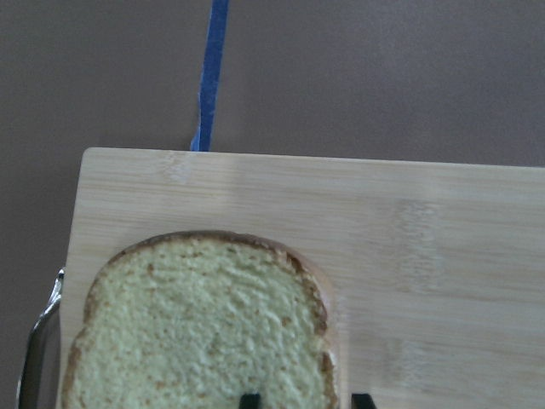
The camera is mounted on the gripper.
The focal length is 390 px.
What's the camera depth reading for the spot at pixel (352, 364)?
16.4 centimeters
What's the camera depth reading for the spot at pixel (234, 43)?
21.1 centimeters
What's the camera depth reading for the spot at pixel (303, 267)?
15.3 centimeters
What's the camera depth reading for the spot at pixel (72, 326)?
18.8 centimeters
